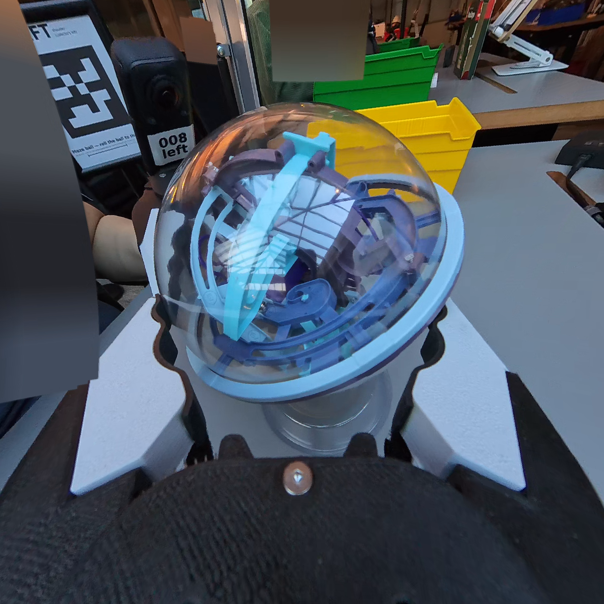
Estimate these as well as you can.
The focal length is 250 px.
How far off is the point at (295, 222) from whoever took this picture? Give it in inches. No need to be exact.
Estimated at 4 inches.
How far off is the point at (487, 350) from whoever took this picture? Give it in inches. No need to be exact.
Estimated at 3 inches.
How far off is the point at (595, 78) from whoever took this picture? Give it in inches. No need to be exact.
Estimated at 117 inches.
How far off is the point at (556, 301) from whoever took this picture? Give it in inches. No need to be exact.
Estimated at 10 inches.
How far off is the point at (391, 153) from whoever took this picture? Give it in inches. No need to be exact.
Estimated at 4 inches.
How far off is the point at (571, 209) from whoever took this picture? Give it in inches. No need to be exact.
Estimated at 14 inches.
